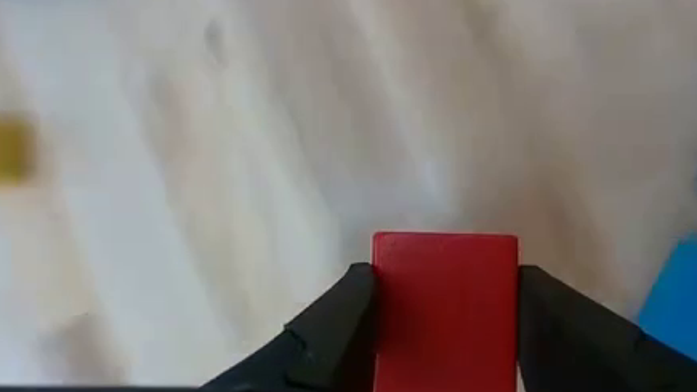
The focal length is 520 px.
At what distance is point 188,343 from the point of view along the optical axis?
0.633 feet

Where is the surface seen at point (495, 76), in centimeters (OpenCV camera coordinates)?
(4.6, -3.8, 15.9)

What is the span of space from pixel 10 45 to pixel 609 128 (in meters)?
0.220

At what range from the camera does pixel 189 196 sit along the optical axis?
0.191 m

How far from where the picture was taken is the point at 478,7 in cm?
16.0

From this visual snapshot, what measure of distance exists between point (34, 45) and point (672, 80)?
225 mm

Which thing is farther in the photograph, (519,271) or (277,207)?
(277,207)

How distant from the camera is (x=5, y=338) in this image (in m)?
0.216

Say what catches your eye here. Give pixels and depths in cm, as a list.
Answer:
- red block (444,346): 9.6 cm

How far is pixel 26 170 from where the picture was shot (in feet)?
0.689

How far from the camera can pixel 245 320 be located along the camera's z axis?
0.611 feet

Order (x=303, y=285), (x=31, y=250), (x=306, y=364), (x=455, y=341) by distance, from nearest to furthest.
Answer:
(x=306, y=364) < (x=455, y=341) < (x=303, y=285) < (x=31, y=250)

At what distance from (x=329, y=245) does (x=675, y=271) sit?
105 millimetres

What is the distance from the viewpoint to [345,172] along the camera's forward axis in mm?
174

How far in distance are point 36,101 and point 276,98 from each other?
98 millimetres

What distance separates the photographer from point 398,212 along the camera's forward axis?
6.67 inches

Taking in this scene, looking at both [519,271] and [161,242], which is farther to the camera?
[161,242]

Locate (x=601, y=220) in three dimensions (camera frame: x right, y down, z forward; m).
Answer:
(0.077, 0.007, 0.151)
